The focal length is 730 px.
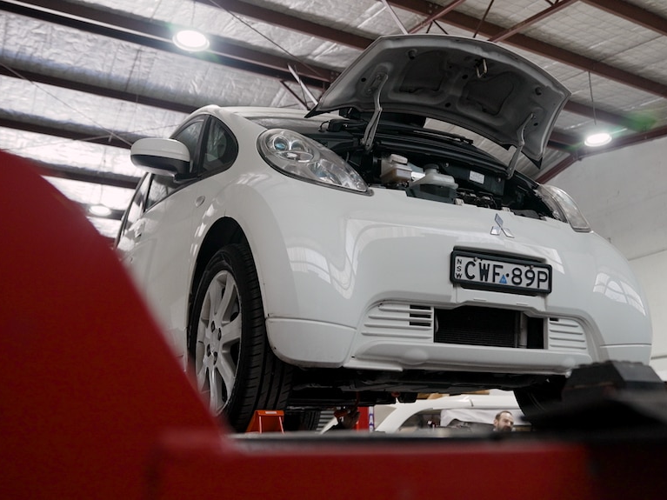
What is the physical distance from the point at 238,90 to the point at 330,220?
32.7 feet

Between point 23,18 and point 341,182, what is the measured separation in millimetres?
9027

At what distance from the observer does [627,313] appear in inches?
109

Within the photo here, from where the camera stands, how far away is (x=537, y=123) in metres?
3.31

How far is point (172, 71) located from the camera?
1131cm

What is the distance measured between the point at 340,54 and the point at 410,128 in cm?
791

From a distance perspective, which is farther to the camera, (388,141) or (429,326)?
(388,141)

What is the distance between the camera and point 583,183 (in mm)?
14167

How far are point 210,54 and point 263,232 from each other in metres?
8.99

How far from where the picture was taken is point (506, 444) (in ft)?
2.12

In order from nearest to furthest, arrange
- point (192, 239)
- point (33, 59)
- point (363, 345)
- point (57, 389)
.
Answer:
point (57, 389) → point (363, 345) → point (192, 239) → point (33, 59)

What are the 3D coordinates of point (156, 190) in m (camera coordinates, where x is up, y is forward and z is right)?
(0.30, 3.72, -0.89)

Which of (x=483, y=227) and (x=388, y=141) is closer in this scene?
(x=483, y=227)

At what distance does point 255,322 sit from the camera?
7.45ft

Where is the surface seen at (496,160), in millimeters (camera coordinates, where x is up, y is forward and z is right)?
(407, 3319, 740)

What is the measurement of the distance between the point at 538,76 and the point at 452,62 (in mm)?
372

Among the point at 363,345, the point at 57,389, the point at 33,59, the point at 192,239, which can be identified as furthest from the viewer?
the point at 33,59

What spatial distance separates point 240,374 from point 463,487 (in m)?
1.80

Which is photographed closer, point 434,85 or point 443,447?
point 443,447

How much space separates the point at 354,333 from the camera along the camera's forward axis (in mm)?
2251

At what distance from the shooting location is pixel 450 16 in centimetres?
963

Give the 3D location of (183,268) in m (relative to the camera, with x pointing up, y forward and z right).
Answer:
(-0.07, 2.92, -0.60)

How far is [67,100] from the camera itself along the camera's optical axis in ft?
39.7
